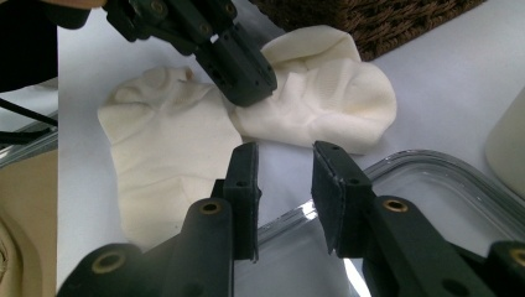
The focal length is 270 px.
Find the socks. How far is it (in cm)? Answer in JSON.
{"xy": [328, 93], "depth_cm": 14.3}
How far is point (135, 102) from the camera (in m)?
0.180
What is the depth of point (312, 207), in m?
0.133
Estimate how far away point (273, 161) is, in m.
0.154
